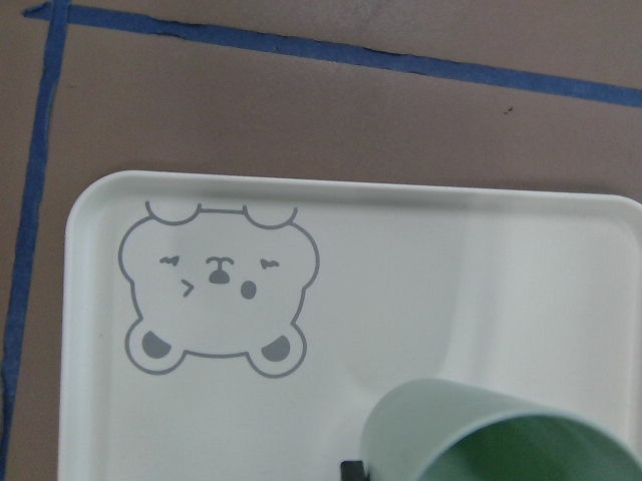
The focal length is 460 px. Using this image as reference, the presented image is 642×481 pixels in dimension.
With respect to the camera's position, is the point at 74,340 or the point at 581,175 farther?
the point at 581,175

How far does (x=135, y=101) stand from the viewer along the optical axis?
0.792ft

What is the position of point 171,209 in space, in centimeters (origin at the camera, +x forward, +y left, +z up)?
(24.0, 7.8, 1.5)

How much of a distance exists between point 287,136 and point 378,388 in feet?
0.466

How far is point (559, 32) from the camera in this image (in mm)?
253

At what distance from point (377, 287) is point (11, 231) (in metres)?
0.192

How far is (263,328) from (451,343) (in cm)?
10.1

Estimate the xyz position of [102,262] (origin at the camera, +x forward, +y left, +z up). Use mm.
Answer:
(236, 112, -12)

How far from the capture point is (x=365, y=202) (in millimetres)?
245

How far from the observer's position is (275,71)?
24.5 centimetres

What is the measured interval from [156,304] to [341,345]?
0.098 m

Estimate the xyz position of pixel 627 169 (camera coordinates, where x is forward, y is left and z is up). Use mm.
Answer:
(255, -168, 38)

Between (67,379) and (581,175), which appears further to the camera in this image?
(581,175)

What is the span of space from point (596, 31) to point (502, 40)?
5.4 centimetres

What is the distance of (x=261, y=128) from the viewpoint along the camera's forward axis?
0.245m

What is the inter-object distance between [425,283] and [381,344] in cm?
4.0

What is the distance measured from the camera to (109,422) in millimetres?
237

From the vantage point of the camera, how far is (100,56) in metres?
0.241

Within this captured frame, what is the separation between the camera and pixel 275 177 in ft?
0.803

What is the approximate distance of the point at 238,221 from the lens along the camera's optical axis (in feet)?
0.794
